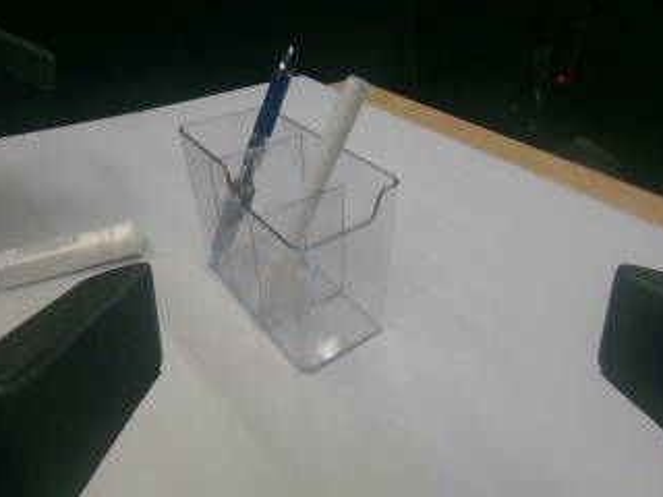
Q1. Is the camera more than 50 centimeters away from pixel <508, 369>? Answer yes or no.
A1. no

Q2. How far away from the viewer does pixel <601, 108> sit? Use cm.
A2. approx. 179.4 centimeters

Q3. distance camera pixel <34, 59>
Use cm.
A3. approx. 30.9 centimeters

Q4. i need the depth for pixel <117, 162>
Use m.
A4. approx. 0.449 meters

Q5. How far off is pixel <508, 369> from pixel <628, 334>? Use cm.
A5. approx. 18.9 centimeters

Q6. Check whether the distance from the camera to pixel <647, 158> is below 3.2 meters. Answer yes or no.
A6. yes

